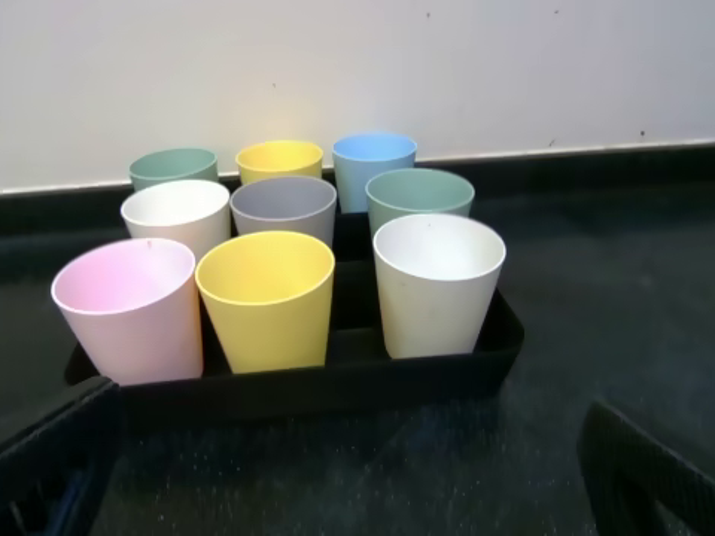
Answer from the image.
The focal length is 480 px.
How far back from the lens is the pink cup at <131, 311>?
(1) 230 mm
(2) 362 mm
(1)
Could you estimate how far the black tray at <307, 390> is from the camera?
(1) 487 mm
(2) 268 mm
(2)
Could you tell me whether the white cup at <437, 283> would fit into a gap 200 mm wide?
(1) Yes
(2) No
(1)
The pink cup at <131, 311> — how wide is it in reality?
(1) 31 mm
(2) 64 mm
(2)
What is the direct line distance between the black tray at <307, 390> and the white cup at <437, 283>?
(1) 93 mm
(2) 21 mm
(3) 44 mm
(1)
